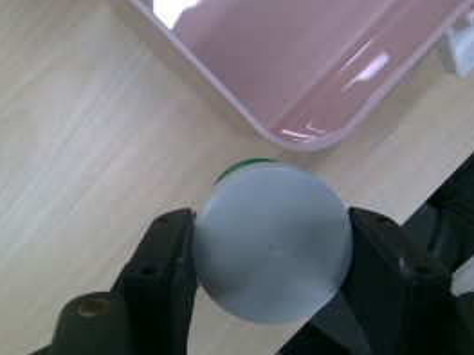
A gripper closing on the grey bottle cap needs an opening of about 40 mm.
